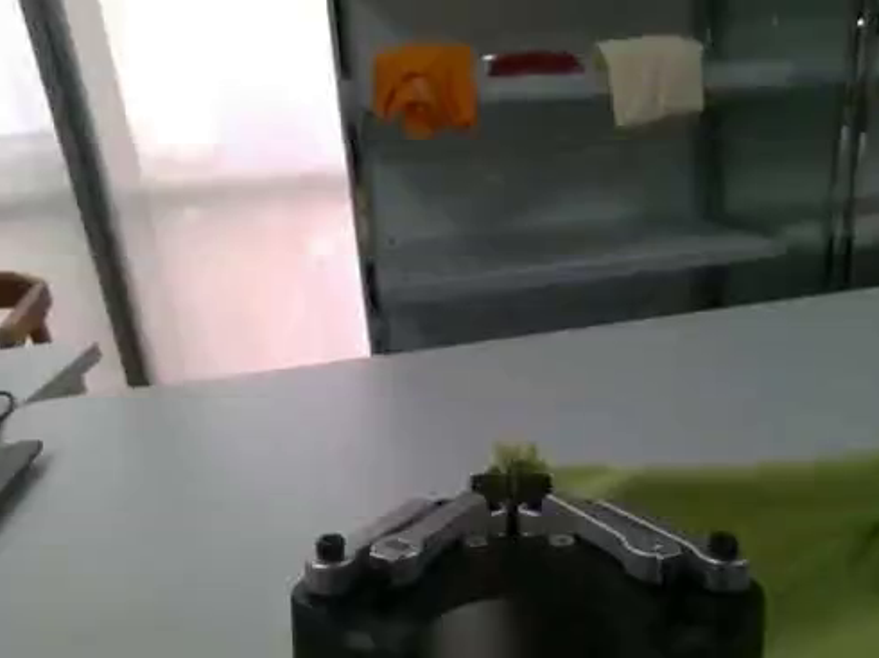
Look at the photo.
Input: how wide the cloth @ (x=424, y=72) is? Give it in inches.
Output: roughly 7.0 inches
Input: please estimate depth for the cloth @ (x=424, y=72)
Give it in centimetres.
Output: roughly 103.1 centimetres
